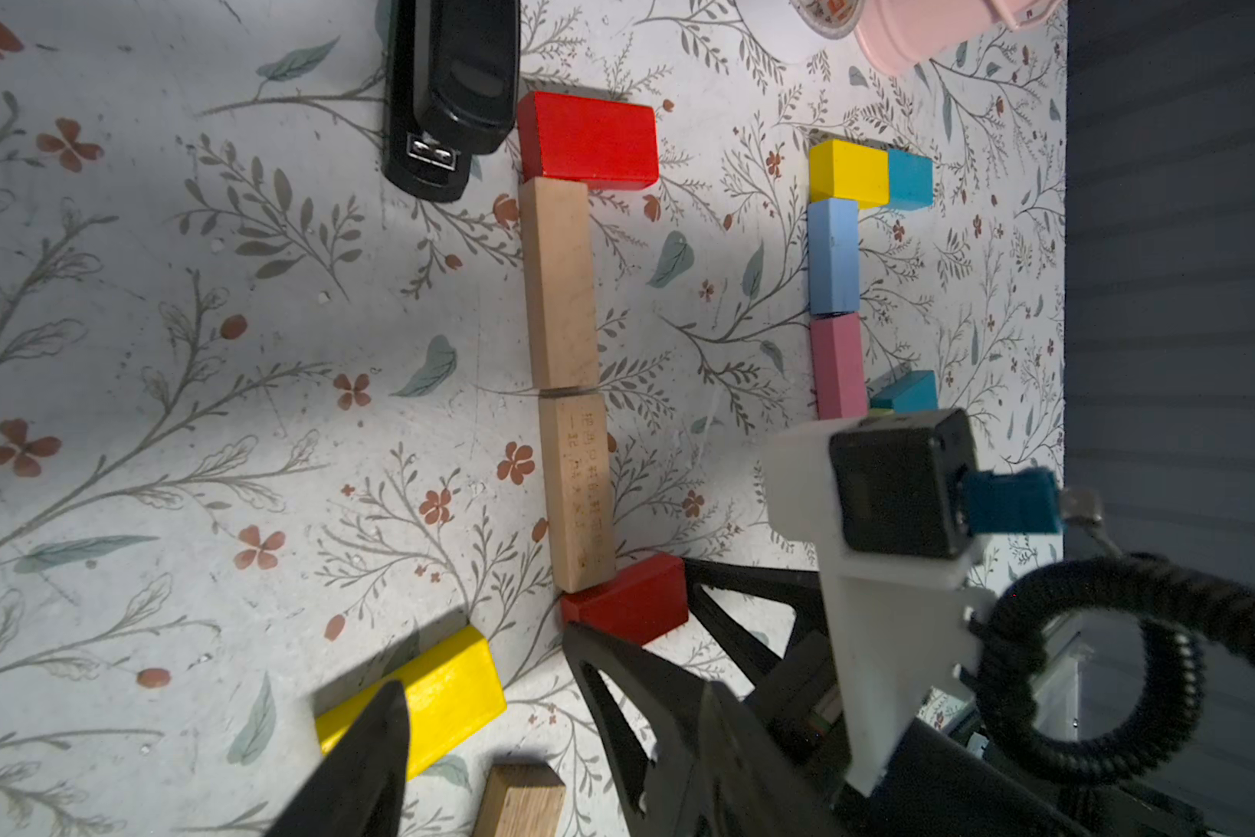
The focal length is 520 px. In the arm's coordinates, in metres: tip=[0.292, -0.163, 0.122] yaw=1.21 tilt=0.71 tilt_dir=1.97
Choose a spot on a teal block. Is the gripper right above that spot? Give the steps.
Teal block: pixel (908, 395)
Where the gripper would land: (396, 567)
Offset right in the image ≈ 0.334 m
Offset up in the image ≈ 0.063 m
Image right, in the arm's axes = (cos(yaw), sin(yaw)) = (cos(1.21), sin(1.21)) = (0.353, 0.936)
Image up, in the arm's axes = (-sin(yaw), cos(yaw)) = (-0.936, 0.353)
Move = offset right · image right + offset up · image up = 0.334 · (0.353, 0.936) + 0.063 · (-0.936, 0.353) = (0.059, 0.335) m
Target = tip + move = (0.292, -0.163) + (0.059, 0.335) = (0.351, 0.172) m
Length of the move = √(0.059² + 0.335²) = 0.340 m
Lined up (within 0.02 m)? 0.340 ≥ 0.02, so no
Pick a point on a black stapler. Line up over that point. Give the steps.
Black stapler: pixel (453, 22)
Where the gripper would land: (396, 567)
Offset right in the image ≈ 0.002 m
Offset up in the image ≈ 0.153 m
Image right, in the arm's axes = (cos(yaw), sin(yaw)) = (cos(1.21), sin(1.21)) = (0.353, 0.936)
Image up, in the arm's axes = (-sin(yaw), cos(yaw)) = (-0.936, 0.353)
Move = offset right · image right + offset up · image up = 0.002 · (0.353, 0.936) + 0.153 · (-0.936, 0.353) = (-0.143, 0.056) m
Target = tip + move = (0.292, -0.163) + (-0.143, 0.056) = (0.149, -0.107) m
Length of the move = √((-0.143)² + 0.056²) = 0.154 m
Lined up before moving (within 0.02 m)? 0.154 ≥ 0.02, so no
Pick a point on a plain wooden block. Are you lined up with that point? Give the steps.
Plain wooden block: pixel (571, 418)
Where the gripper would land: (396, 567)
Offset right in the image ≈ 0.065 m
Offset up in the image ≈ 0.050 m
Image right, in the arm's axes = (cos(yaw), sin(yaw)) = (cos(1.21), sin(1.21)) = (0.353, 0.936)
Image up, in the arm's axes = (-sin(yaw), cos(yaw)) = (-0.936, 0.353)
Move = offset right · image right + offset up · image up = 0.065 · (0.353, 0.936) + 0.050 · (-0.936, 0.353) = (-0.024, 0.078) m
Target = tip + move = (0.292, -0.163) + (-0.024, 0.078) = (0.268, -0.085) m
Length of the move = √((-0.024)² + 0.078²) = 0.082 m
Lined up (within 0.02 m)? 0.082 ≥ 0.02, so no
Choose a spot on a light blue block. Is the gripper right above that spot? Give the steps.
Light blue block: pixel (831, 214)
Where the gripper would land: (396, 567)
Offset right in the image ≈ 0.238 m
Offset up in the image ≈ 0.157 m
Image right, in the arm's axes = (cos(yaw), sin(yaw)) = (cos(1.21), sin(1.21)) = (0.353, 0.936)
Image up, in the arm's axes = (-sin(yaw), cos(yaw)) = (-0.936, 0.353)
Move = offset right · image right + offset up · image up = 0.238 · (0.353, 0.936) + 0.157 · (-0.936, 0.353) = (-0.063, 0.278) m
Target = tip + move = (0.292, -0.163) + (-0.063, 0.278) = (0.229, 0.115) m
Length of the move = √((-0.063)² + 0.278²) = 0.285 m
Lined up (within 0.02 m)? 0.285 ≥ 0.02, so no
